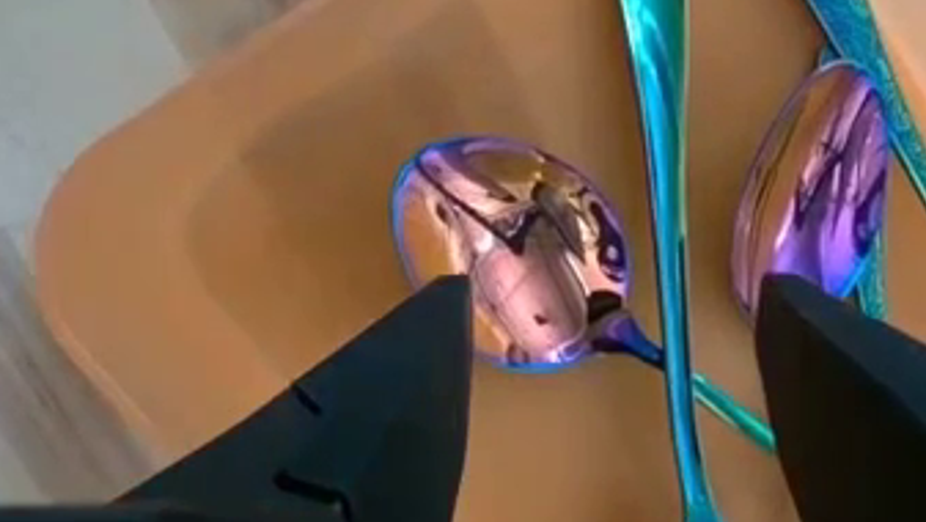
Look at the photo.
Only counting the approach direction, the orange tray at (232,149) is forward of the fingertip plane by 0.077 meters.
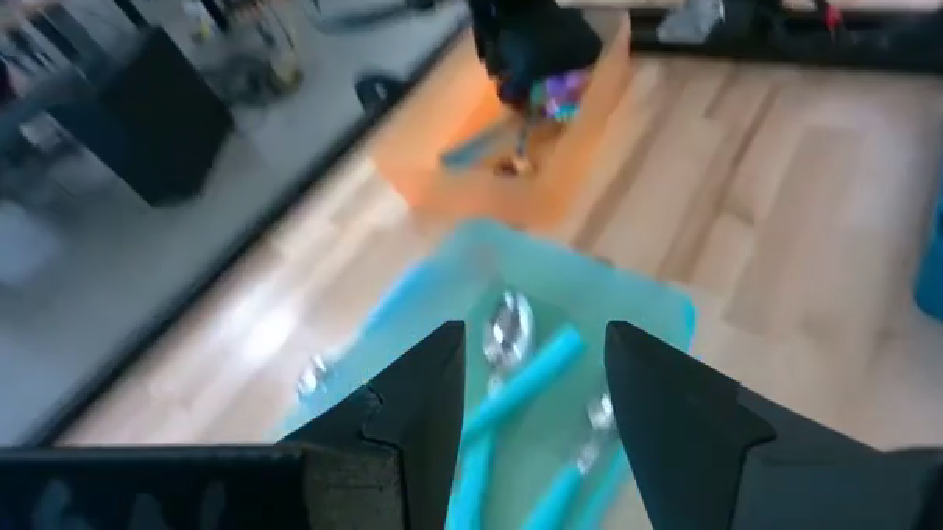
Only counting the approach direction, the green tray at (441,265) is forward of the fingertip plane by 0.279 meters.
